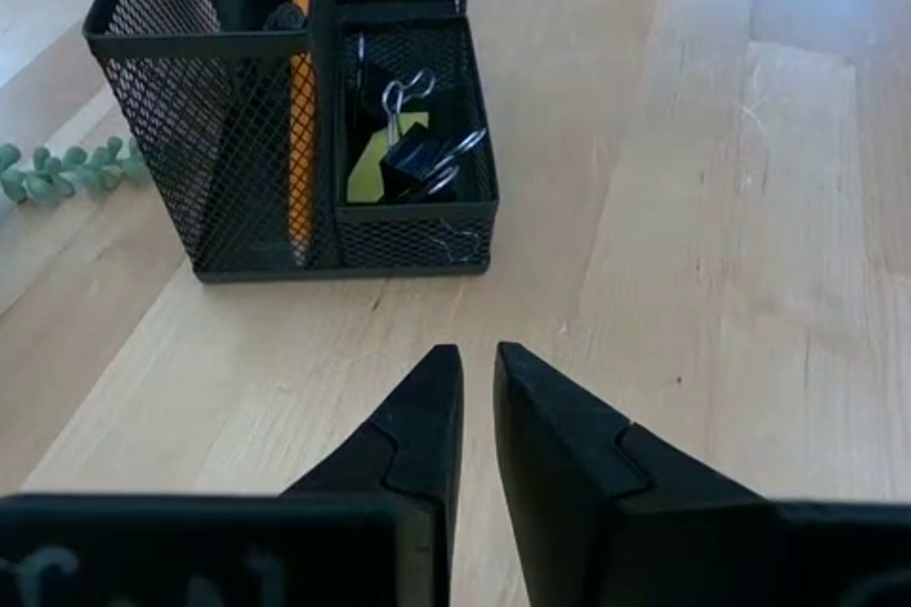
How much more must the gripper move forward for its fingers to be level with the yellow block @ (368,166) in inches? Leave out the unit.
5

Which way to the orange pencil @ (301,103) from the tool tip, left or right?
left

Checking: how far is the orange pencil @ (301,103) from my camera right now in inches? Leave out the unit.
7

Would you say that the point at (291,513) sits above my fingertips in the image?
no

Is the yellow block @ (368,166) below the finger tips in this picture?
no

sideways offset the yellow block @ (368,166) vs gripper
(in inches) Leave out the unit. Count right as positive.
-1

